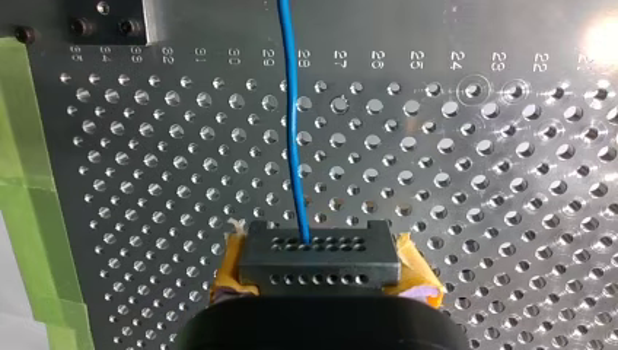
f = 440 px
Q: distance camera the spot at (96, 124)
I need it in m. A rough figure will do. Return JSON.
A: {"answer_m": 0.28}
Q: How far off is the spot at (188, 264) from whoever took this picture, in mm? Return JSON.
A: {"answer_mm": 306}
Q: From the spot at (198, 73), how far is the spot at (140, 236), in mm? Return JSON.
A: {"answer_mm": 124}
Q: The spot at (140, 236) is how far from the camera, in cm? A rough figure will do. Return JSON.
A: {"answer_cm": 31}
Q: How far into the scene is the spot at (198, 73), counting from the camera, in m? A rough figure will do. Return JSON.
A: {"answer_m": 0.25}
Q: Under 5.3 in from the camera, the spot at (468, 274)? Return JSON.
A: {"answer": false}
